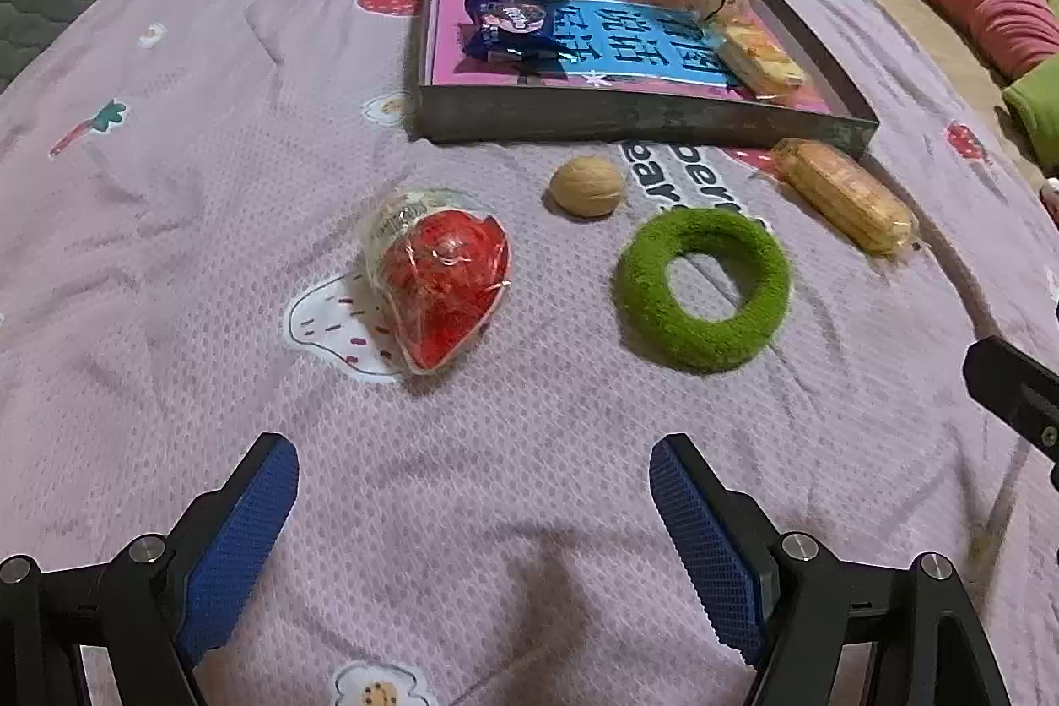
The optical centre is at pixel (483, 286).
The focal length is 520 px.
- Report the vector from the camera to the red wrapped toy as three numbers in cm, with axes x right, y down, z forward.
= [-1.2, -0.8, 17.3]
